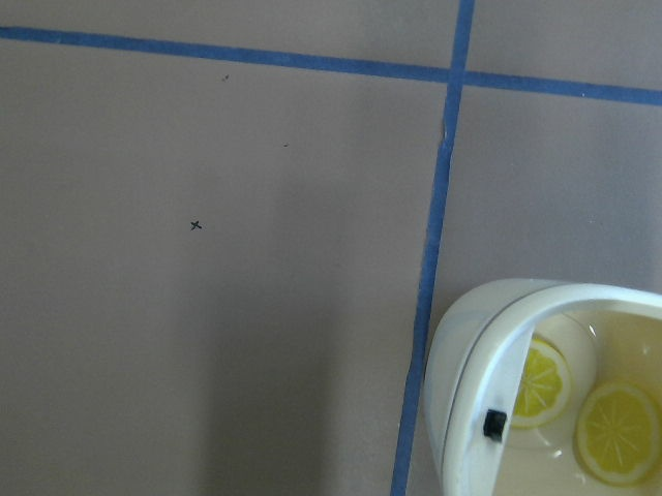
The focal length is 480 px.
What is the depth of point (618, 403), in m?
0.299
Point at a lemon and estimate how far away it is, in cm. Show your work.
Location: (543, 395)
Edges: (536, 426), (554, 349)
Apparent size = √((554 - 536)² + (426 - 349)²) = 79 px
Physical size ≈ 5.3 cm
Distance from the camera = focal length · physical size / apparent size = 480 · 5.3 / 79 = 32.2 cm
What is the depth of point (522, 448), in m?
0.321
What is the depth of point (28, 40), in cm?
35.2
